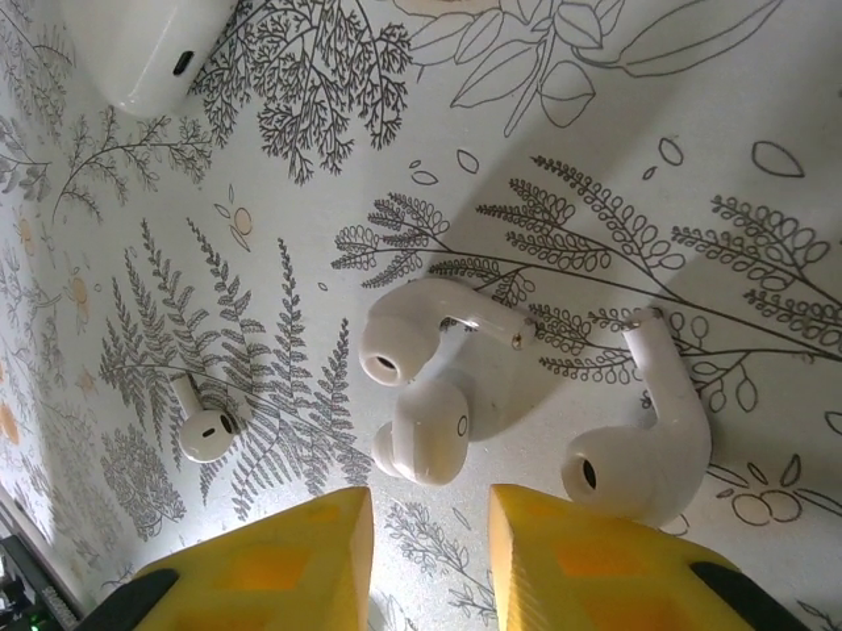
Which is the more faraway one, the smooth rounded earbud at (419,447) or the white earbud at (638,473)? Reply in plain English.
the smooth rounded earbud

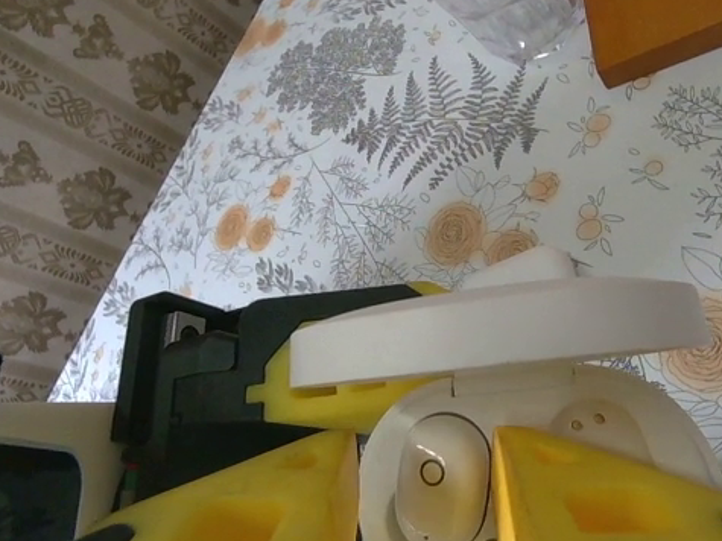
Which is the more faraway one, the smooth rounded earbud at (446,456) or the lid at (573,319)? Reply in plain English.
the smooth rounded earbud

